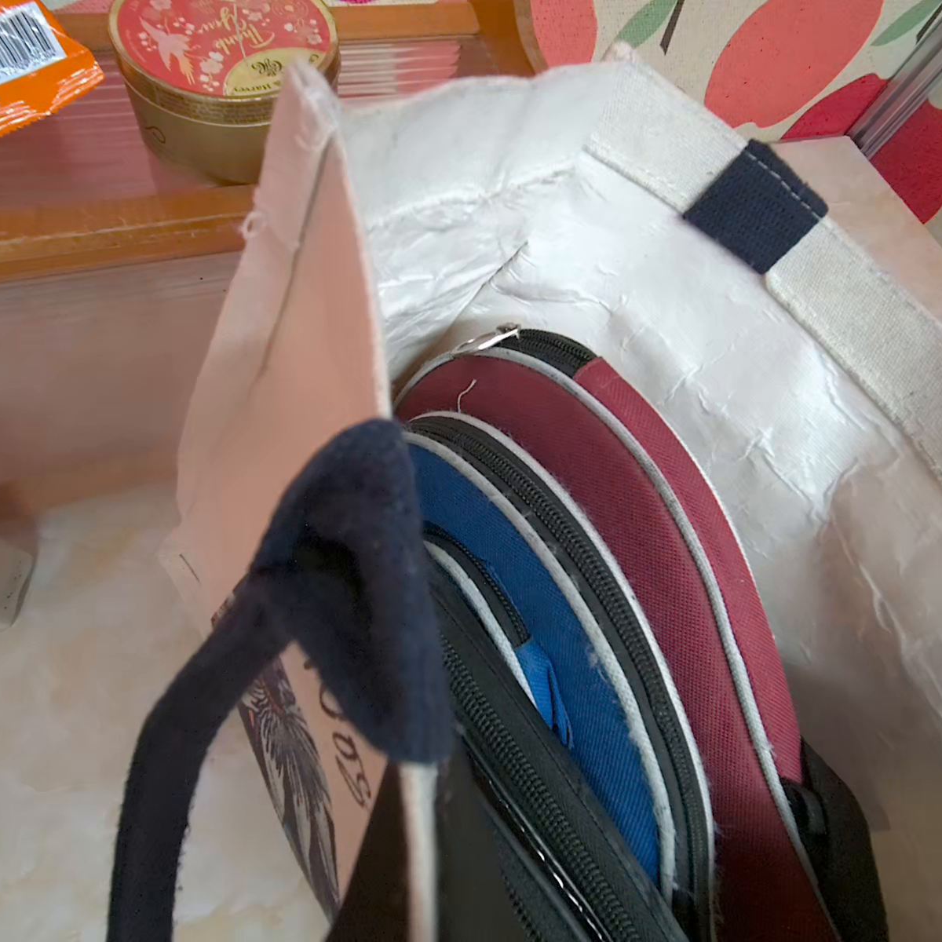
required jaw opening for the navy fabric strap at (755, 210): 1 inch.
